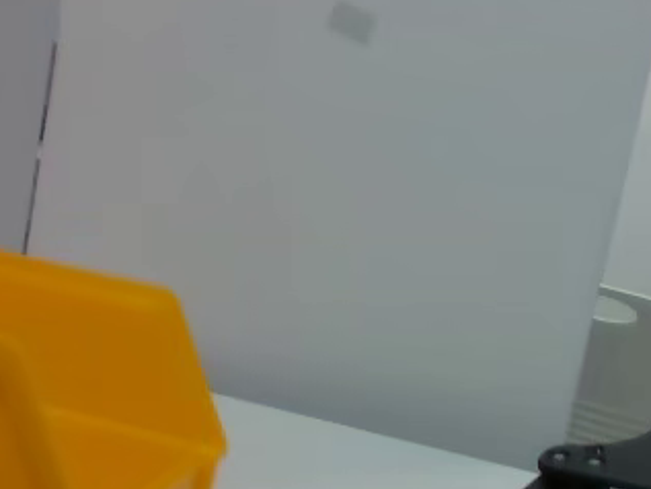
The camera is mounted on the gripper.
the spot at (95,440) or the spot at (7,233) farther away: The spot at (7,233).
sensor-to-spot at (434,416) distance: 88.2 cm.
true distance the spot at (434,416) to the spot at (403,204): 15.3 cm.
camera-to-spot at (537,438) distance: 87.9 cm.
